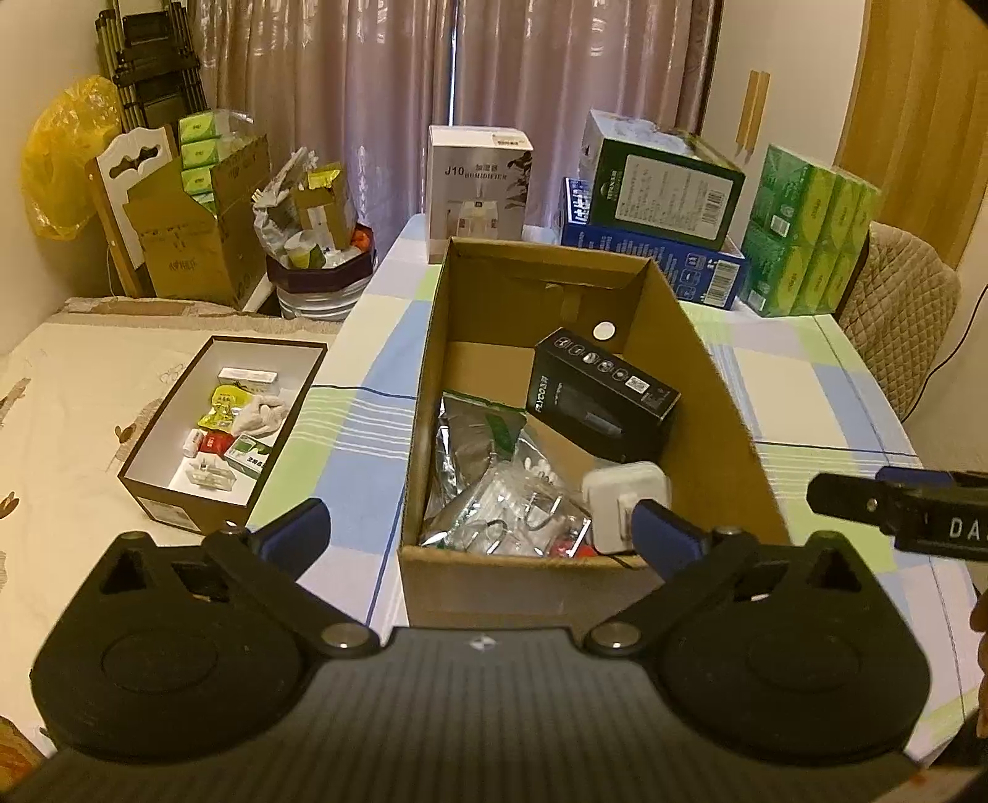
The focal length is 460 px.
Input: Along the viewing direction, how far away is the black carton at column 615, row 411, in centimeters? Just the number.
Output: 37.4
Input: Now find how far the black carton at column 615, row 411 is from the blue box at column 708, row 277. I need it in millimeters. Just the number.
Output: 370
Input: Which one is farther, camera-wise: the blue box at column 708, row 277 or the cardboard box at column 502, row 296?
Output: blue box
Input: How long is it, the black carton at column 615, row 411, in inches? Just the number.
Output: 5.3
